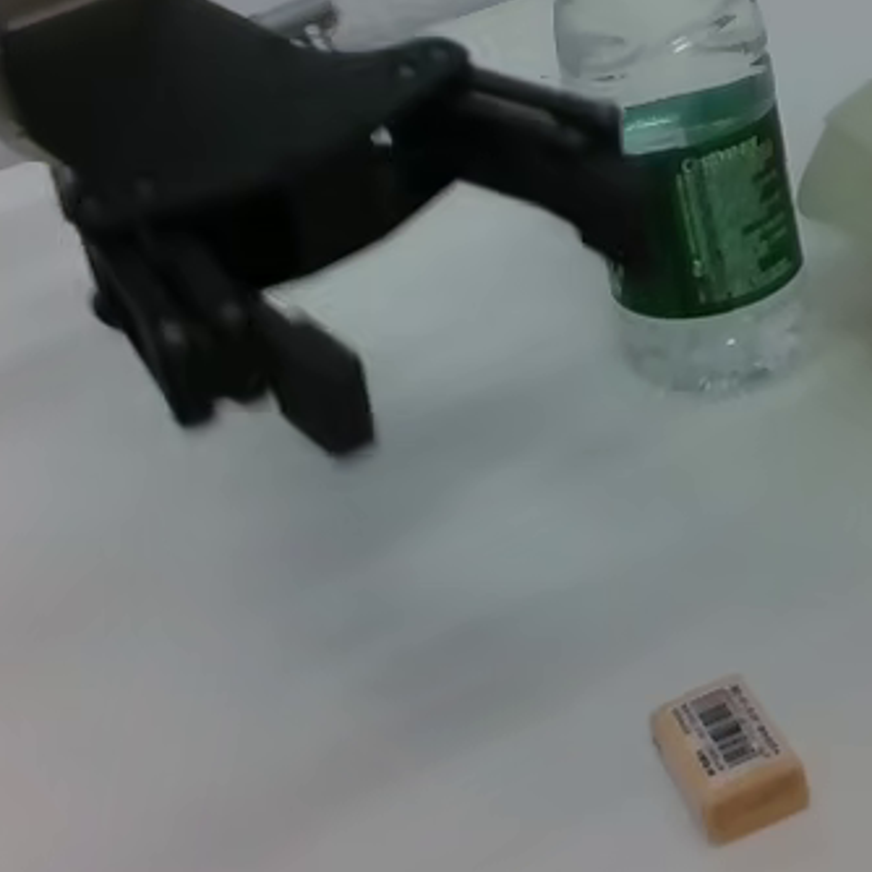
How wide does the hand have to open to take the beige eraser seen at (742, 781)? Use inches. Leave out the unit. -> 0.9
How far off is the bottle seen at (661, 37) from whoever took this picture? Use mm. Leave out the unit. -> 422
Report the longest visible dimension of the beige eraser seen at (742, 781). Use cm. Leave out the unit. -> 3.3
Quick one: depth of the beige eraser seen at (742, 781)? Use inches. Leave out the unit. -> 12.4
